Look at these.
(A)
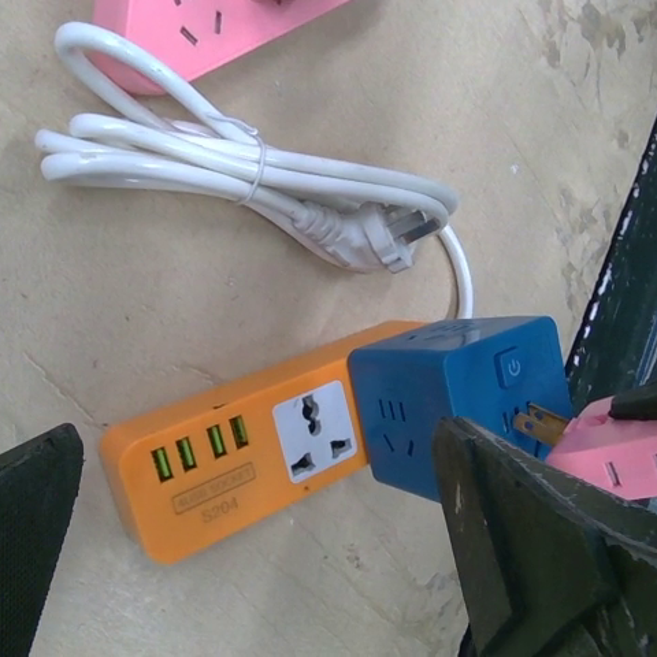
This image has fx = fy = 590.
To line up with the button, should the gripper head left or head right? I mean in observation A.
right
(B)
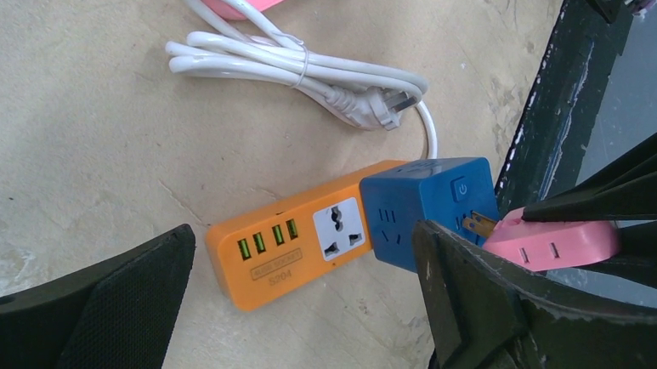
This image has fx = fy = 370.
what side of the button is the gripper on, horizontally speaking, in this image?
left
